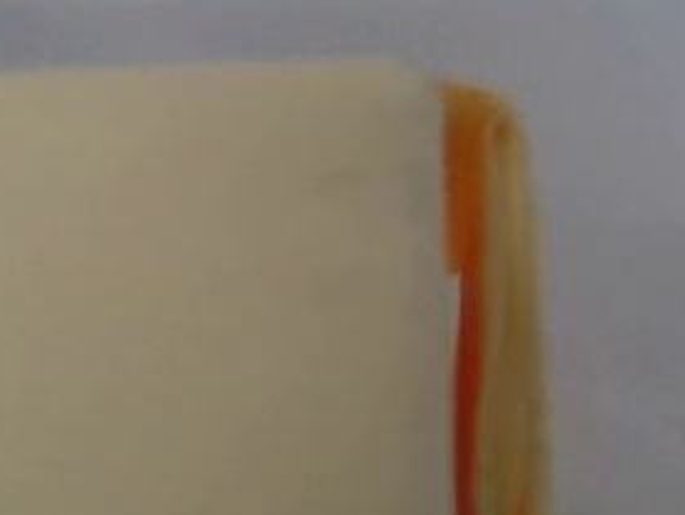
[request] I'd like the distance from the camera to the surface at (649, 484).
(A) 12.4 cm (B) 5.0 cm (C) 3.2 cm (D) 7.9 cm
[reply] (A) 12.4 cm
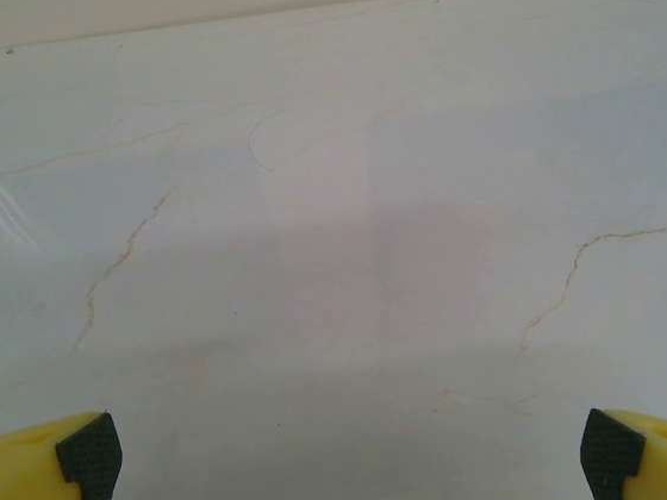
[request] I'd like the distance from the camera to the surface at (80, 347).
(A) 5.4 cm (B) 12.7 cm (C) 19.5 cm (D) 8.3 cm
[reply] (C) 19.5 cm
